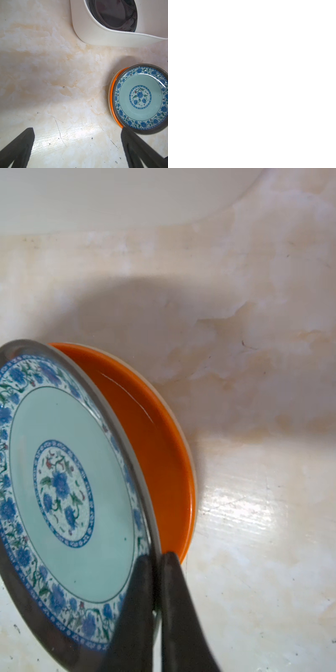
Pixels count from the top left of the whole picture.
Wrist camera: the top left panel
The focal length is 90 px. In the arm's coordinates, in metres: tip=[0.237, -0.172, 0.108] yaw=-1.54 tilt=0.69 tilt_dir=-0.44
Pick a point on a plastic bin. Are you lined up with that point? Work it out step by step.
Plastic bin: pixel (93, 33)
Going straight down, the gripper lands at: (57, 115)
Offset right in the picture: about 0.052 m
Offset up in the picture: about 0.141 m
Picture right, in the arm's axes = (cos(yaw), sin(yaw)) = (cos(-1.54), sin(-1.54)) = (0.031, -1.000)
Picture up, in the arm's axes = (-sin(yaw), cos(yaw)) = (1.000, 0.031)
Move = offset right * picture right + offset up * picture up = 0.052 * (0.031, -1.000) + 0.141 * (1.000, 0.031) = (0.143, -0.048) m
New position = tip + move = (0.237, -0.172) + (0.143, -0.048) = (0.380, -0.220) m
Distance to move = sqrt(0.143^2 + (-0.048)^2) = 0.151 m
Lined up (within 0.02 m)? 0.151 >= 0.02, so no
